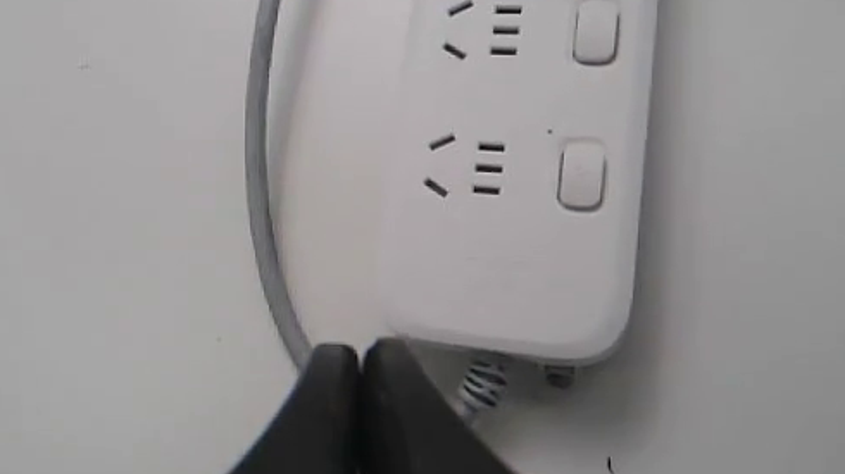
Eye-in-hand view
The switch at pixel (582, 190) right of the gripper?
Yes

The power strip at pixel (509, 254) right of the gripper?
Yes

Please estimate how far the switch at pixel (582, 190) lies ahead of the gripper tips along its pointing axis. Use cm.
11.4 centimeters

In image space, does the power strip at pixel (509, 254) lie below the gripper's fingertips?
No

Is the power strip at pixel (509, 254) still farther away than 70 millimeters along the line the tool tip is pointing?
Yes

